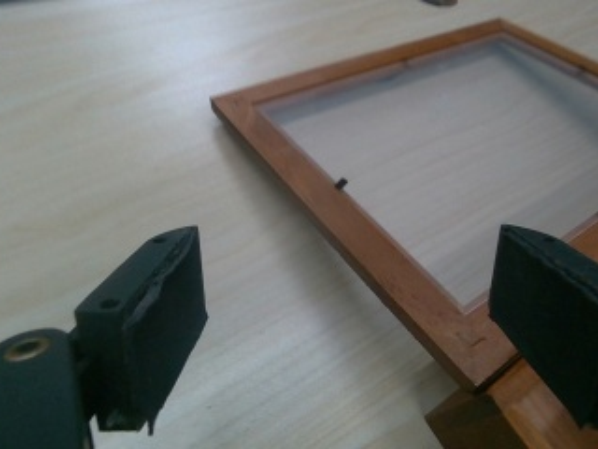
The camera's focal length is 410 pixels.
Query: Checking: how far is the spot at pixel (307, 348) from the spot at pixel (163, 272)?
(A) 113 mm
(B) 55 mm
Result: A
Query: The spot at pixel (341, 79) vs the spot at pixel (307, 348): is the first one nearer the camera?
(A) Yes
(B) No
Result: B
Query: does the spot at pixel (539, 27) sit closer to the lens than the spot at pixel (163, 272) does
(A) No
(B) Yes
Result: A
